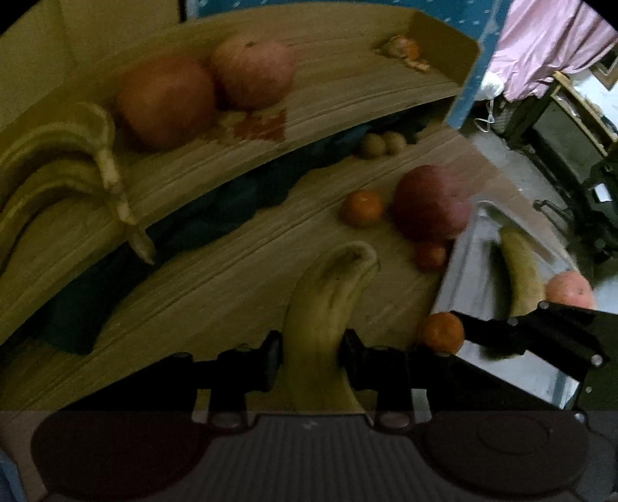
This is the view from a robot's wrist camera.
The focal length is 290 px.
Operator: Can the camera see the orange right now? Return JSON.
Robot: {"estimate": true}
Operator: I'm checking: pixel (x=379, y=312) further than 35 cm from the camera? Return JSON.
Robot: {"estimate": false}
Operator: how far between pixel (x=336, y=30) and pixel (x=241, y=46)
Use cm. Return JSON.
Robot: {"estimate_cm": 14.2}
